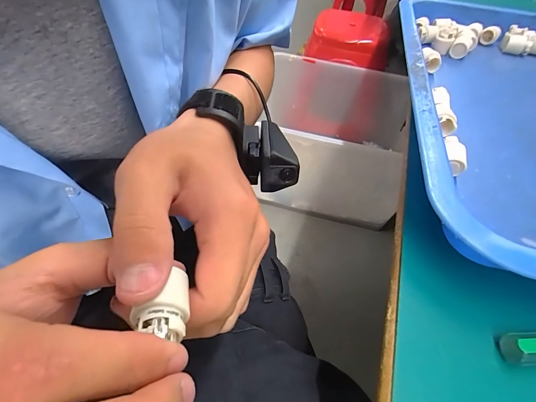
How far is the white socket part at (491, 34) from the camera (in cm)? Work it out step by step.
Opposite edges: (479, 35), (500, 35)
Real size ≈ 2.8 cm
Apparent size = 500 - 479 = 21 px
Focal length ≈ 290 px
Depth = focal length · real size / apparent size = 290 · 2.8 / 21 = 38.7 cm
